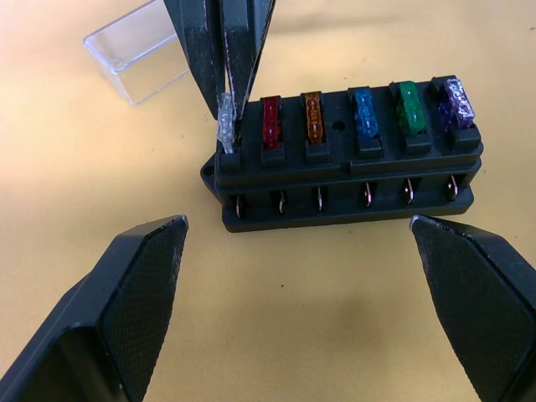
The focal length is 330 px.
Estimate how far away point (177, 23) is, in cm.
9.5
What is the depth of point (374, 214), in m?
0.127
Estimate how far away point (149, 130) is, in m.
0.162
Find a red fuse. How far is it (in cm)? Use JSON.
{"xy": [270, 104], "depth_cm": 11.9}
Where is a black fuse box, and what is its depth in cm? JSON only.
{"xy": [347, 179], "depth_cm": 11.8}
